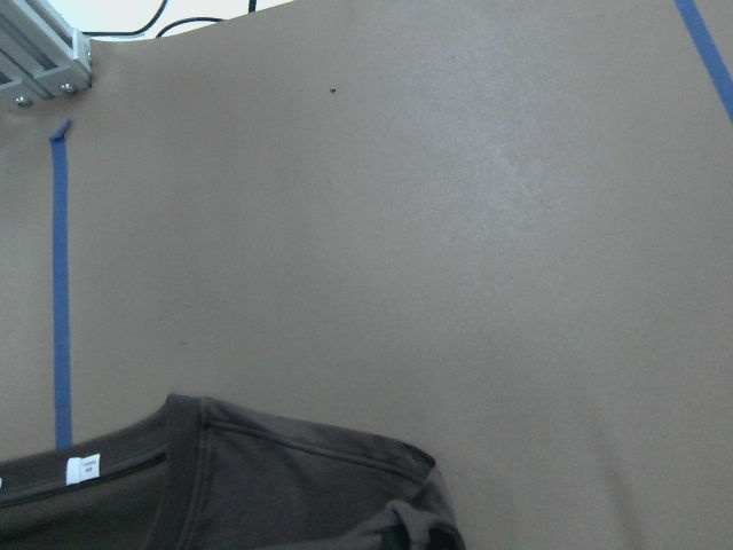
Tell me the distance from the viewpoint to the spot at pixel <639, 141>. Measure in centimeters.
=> About 29.2 centimeters.
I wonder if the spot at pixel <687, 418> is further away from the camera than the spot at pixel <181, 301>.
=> No.
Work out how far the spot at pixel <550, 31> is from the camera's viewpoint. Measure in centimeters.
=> The spot at pixel <550, 31> sits about 32.1 centimeters away.
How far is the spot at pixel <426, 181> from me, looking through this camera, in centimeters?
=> Looks like 30.5 centimeters.
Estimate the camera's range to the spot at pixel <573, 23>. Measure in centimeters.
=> It's about 32.1 centimeters away.
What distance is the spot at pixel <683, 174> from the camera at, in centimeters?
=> I'd estimate 28.3 centimeters.
